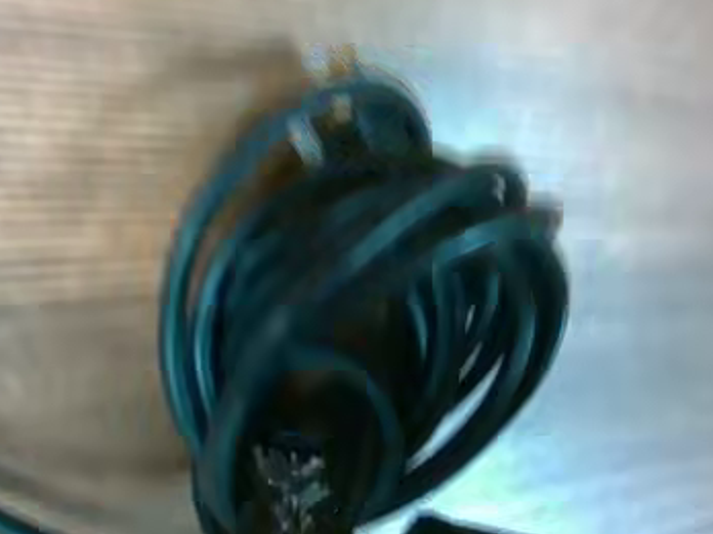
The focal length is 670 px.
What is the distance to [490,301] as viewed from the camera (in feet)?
0.540

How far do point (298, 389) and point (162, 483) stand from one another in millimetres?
46

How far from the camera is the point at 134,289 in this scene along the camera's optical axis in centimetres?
14.7

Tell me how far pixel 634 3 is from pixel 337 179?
0.121 meters

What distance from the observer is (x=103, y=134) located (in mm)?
137

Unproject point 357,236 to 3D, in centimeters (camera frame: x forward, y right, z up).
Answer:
(13.5, 0.0, 0.6)

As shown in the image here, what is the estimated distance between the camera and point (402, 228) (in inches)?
5.44

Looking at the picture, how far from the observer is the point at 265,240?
5.66 inches

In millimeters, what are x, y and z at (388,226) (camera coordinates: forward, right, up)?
(136, 6, 8)

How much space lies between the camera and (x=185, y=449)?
0.163 meters

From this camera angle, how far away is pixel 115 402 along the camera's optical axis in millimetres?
151

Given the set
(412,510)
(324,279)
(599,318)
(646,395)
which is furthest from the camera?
(646,395)

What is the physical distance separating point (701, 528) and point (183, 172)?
284 millimetres

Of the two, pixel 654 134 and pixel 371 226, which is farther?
pixel 654 134

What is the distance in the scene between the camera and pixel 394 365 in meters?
0.170

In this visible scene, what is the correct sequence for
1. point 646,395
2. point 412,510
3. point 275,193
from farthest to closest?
point 646,395 > point 412,510 > point 275,193

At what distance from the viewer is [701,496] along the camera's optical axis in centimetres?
29.7

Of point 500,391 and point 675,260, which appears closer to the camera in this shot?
point 500,391

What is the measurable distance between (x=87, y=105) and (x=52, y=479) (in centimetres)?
8.5

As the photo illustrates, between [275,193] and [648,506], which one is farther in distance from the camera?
[648,506]

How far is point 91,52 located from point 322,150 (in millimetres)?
54

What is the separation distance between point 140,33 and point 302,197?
0.159 ft

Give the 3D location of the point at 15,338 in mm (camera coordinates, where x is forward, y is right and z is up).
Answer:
(136, -73, -15)
